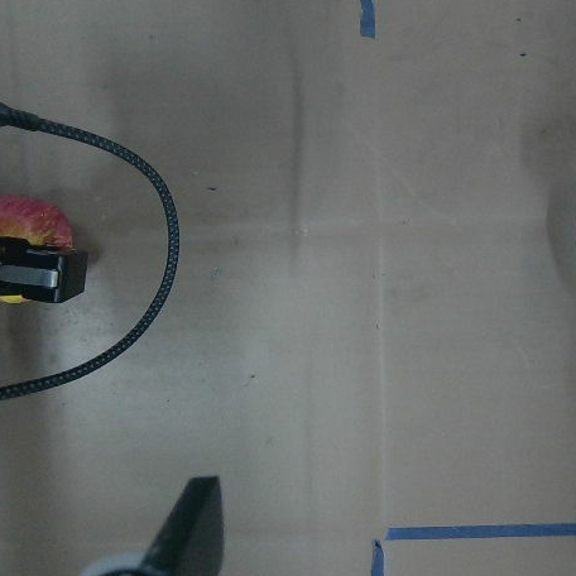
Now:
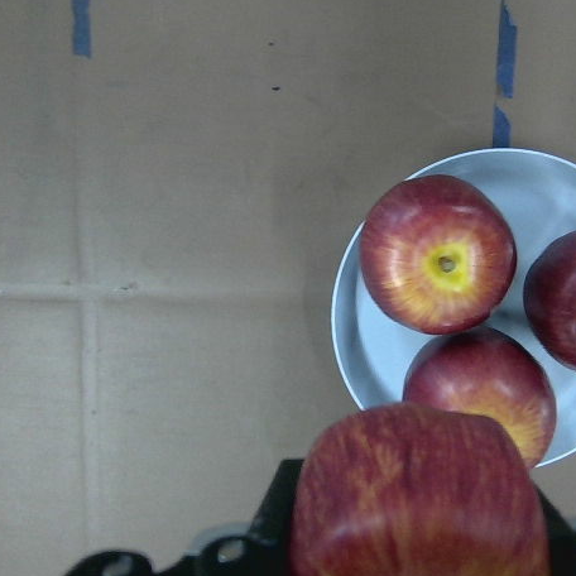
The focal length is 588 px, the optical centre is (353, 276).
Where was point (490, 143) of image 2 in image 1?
out of view
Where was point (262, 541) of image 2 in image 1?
on the gripper
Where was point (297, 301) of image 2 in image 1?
[542, 225]
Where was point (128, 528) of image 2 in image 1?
[405, 423]
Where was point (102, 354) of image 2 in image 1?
[385, 278]
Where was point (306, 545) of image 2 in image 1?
moved
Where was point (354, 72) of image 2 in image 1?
out of view
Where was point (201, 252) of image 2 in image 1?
[464, 189]
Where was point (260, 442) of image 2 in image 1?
[513, 344]
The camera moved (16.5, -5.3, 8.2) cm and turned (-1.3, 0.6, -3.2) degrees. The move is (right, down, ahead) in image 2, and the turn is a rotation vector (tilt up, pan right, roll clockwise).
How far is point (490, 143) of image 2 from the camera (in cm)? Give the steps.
Match in image 1: out of view, so can't triangulate
Depth by eye ≈ 32.7 cm
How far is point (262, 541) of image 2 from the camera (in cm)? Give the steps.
Match in image 1: it moves with the camera, so can't triangulate
Depth by eye ≈ 11.4 cm
